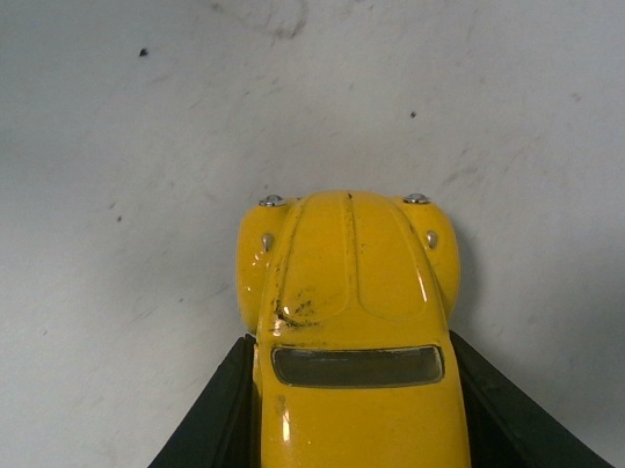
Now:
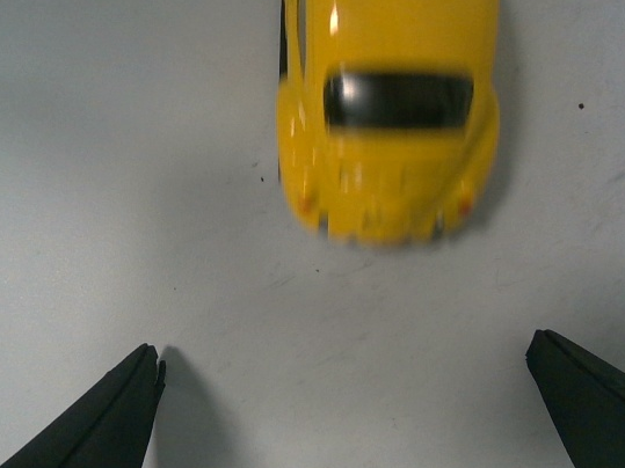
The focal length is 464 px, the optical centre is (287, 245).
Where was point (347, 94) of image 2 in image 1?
moved
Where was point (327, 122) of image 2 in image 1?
moved
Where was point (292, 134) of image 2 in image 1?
moved
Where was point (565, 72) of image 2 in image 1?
[398, 81]
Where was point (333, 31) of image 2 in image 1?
moved
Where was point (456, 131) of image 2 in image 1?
moved
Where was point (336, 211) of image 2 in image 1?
moved
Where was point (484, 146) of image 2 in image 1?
moved
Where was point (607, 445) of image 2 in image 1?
on the gripper
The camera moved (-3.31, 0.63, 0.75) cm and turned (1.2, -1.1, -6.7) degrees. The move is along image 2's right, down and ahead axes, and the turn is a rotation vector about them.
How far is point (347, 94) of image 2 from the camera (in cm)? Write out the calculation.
In image 1: it moved, so can't triangulate
Depth ≈ 8.0 cm
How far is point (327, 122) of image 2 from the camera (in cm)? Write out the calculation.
In image 1: it moved, so can't triangulate
Depth ≈ 8.4 cm
